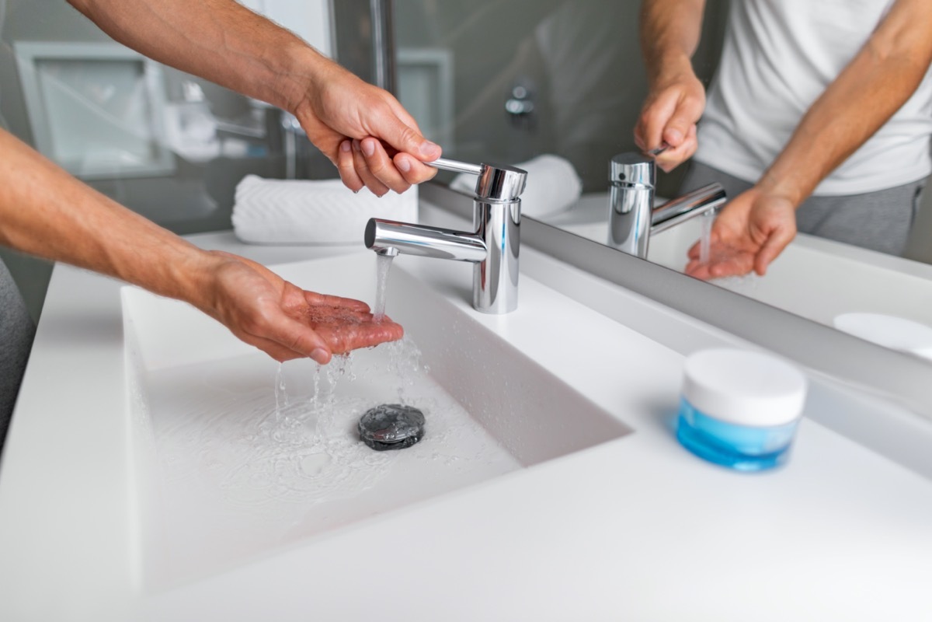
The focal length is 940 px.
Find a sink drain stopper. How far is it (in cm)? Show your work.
Position in the image: (391, 426)
Edges: (359, 430), (423, 424)
Span in the image = sqrt((423 - 359)**2 + (430 - 424)**2) = 64 px
Actual span ~ 5.8 cm
Depth = focal length * actual span / span in the image = 940 * 5.8 / 64 = 85.2 cm
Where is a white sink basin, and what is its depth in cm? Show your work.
Position in the image: (309, 450)
Edges: (134, 450), (623, 424)
Span in the image = sqrt((623 - 134)**2 + (450 - 424)**2) = 490 px
Actual span ~ 43.4 cm
Depth = focal length * actual span / span in the image = 940 * 43.4 / 490 = 83.3 cm
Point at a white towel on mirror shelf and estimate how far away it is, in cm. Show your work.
Position in the image: (311, 211)
Edges: (233, 213), (415, 209)
Span in the image = sqrt((415 - 233)**2 + (213 - 209)**2) = 182 px
Actual span ~ 21.3 cm
Depth = focal length * actual span / span in the image = 940 * 21.3 / 182 = 110.0 cm
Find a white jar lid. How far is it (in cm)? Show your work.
Position in the image: (744, 387)
Edges: (685, 375), (805, 398)
Span in the image = sqrt((805 - 685)**2 + (398 - 375)**2) = 122 px
Actual span ~ 7.8 cm
Depth = focal length * actual span / span in the image = 940 * 7.8 / 122 = 60.1 cm
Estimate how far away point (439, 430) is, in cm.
87.1
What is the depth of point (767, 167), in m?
0.740
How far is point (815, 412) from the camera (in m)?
0.692
